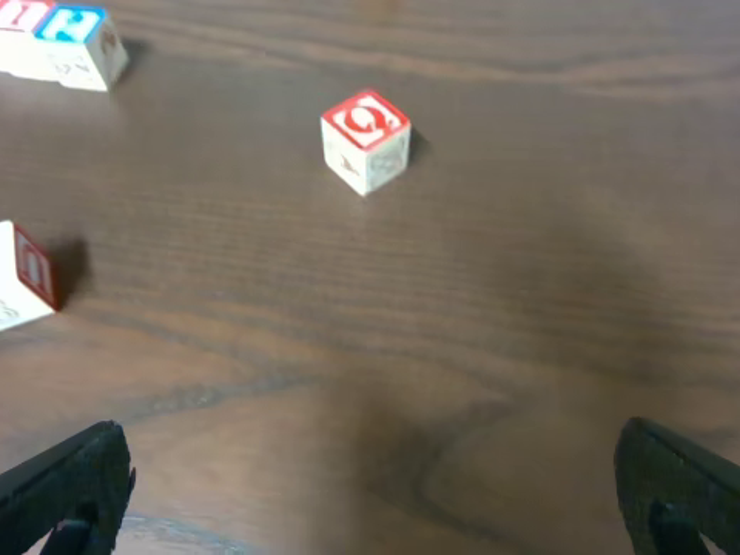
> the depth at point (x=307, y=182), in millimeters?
Somewhere near 245 millimeters.
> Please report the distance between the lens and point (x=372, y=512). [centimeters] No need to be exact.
The camera is 17 centimeters from point (x=372, y=512).
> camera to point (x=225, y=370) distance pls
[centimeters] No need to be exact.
Roughly 20 centimeters from the viewpoint.
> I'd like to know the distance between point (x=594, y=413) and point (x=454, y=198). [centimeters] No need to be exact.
About 11 centimeters apart.
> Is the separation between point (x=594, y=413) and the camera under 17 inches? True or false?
True.
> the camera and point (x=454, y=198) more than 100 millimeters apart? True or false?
True.
